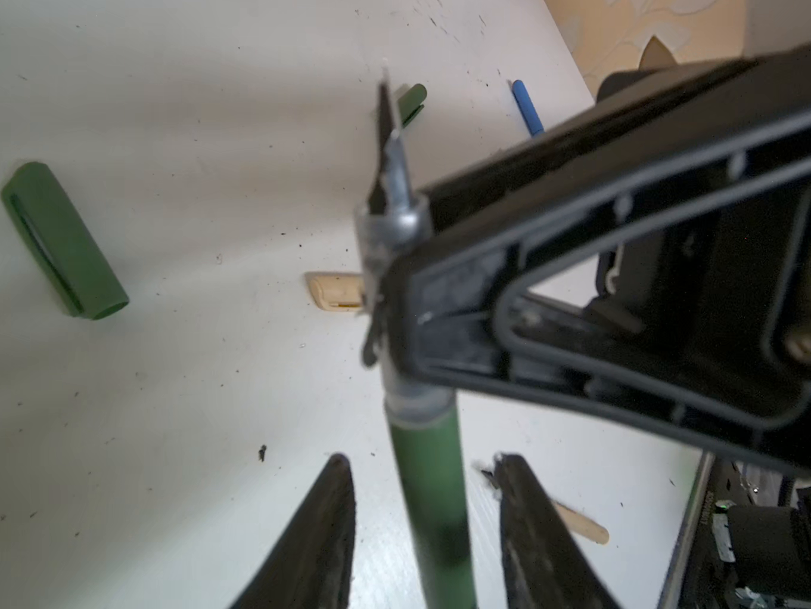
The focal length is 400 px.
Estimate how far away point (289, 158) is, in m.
0.228
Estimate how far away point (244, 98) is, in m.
0.223
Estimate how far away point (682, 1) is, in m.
0.569
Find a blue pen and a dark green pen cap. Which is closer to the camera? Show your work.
Blue pen: pixel (527, 113), depth ≈ 43.1 cm
Dark green pen cap: pixel (43, 212), depth ≈ 14.4 cm
Comparison: 14.4 < 43.1
Closer to the camera: dark green pen cap
